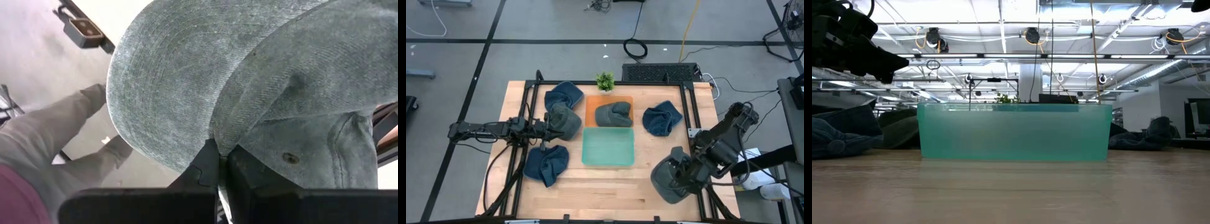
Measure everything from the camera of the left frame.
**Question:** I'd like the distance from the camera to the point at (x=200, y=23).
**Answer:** Roughly 114 millimeters.

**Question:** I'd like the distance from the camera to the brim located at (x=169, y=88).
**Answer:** Roughly 127 millimeters.

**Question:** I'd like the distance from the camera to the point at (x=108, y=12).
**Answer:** Roughly 370 millimeters.

